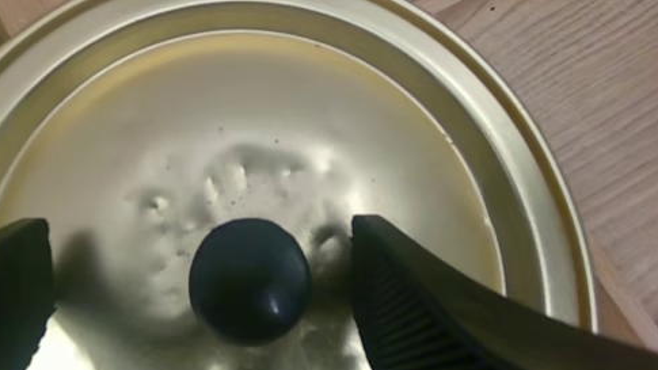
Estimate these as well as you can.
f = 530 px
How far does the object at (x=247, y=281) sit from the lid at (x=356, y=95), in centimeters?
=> Approximately 6.5 cm
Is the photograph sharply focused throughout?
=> No, the image is somewhat soft and blurry.
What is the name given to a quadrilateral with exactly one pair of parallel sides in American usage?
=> Such a quadrilateral is called a trapezoid.
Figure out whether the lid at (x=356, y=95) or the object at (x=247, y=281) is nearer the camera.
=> The object at (x=247, y=281)
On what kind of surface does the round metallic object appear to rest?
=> On a wood-grained surface.
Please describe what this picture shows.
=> The picture shows a round, gold-toned metallic object with a dented centre on a wood-grained surface, with a dark rounded object over it and dark gripper fingers at the lower edges.
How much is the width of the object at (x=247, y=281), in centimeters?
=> Approximately 2.4 cm
